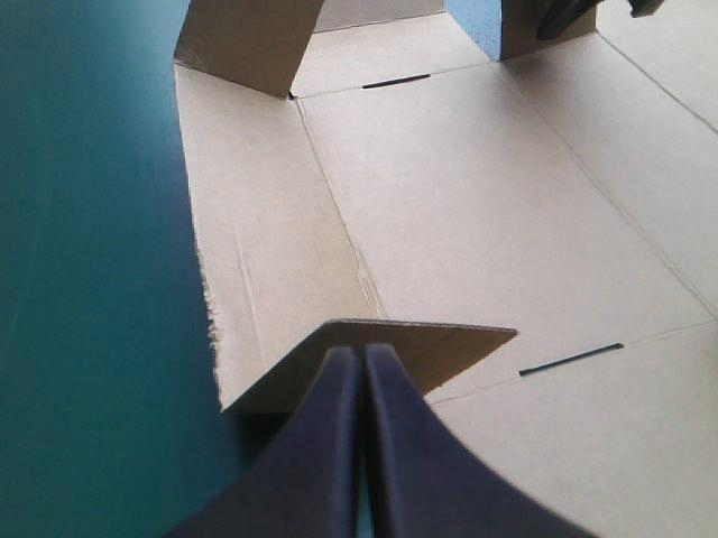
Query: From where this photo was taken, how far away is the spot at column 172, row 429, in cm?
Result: Estimated at 28 cm.
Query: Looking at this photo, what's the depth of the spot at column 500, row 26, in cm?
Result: I'd estimate 48 cm.
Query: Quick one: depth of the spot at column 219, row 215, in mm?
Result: It's roughly 317 mm from the lens.
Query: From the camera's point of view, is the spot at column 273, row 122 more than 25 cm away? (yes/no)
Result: yes
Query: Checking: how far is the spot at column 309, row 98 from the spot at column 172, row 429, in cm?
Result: About 28 cm apart.
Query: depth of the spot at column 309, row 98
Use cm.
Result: Its depth is about 46 cm.
